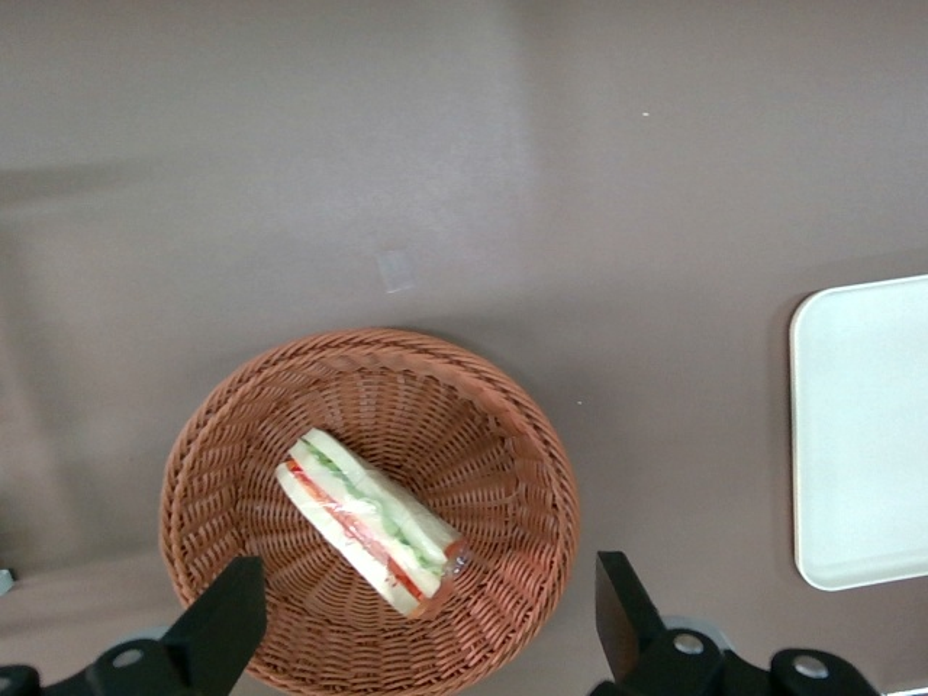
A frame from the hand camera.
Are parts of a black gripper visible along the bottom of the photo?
Yes, on both sides.
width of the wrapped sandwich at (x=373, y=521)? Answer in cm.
5.6 cm
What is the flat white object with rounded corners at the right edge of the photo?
It looks like a white tray, only partly in view.
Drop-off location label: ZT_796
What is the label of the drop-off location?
The drop-off location is labelled ZT_796.
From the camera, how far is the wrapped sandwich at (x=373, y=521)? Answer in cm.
The depth is 36.2 cm.
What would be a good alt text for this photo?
A wrapped sandwich lies in a round wicker basket on a grey surface, with a white tray off to the right.
